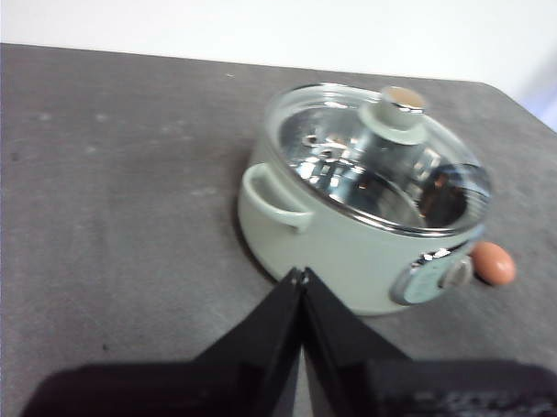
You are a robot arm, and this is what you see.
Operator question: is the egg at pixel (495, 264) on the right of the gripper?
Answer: Yep
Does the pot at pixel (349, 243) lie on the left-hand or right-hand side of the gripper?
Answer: Right, I think.
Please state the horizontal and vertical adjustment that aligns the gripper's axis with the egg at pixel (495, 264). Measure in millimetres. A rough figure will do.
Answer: Go 235 millimetres right and 179 millimetres down.
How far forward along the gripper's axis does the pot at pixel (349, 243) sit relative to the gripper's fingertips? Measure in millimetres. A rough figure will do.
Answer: Close to 191 millimetres.
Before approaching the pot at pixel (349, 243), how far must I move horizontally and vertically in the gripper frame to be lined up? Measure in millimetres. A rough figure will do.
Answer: Move the gripper 40 millimetres right and 83 millimetres down.
